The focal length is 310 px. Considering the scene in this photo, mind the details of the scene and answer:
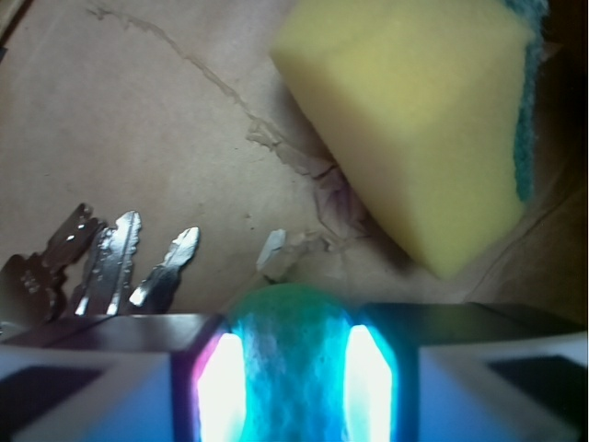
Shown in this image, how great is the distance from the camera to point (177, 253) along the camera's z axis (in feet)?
0.280

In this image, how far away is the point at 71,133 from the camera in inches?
3.24

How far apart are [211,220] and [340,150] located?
4.2 centimetres

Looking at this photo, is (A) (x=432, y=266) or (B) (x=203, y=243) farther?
(B) (x=203, y=243)

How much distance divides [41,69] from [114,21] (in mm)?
25

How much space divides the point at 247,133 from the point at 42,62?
0.208 feet

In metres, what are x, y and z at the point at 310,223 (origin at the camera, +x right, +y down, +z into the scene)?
(0.009, -0.001, 0.084)

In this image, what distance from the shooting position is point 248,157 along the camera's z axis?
84 millimetres

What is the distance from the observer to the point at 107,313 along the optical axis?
0.085 m

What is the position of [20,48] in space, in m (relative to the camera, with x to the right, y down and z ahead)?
(-0.076, -0.052, 0.079)

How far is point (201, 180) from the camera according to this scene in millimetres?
84

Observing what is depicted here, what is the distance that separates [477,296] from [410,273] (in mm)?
19

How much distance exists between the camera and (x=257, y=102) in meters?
0.083

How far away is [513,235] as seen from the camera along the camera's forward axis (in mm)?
78

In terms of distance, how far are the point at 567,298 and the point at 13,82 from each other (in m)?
0.172

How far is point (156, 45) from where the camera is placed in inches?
3.18

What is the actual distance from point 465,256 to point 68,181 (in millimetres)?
103

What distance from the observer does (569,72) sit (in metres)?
0.072

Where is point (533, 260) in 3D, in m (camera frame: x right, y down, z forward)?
(0.070, 0.009, 0.078)

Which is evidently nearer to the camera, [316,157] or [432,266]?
[432,266]
